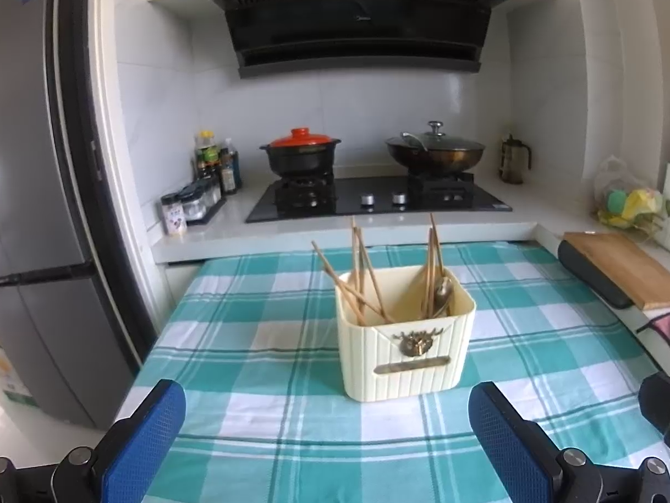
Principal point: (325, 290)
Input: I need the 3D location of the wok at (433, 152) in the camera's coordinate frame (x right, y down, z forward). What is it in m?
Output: 0.297, -0.371, 0.853
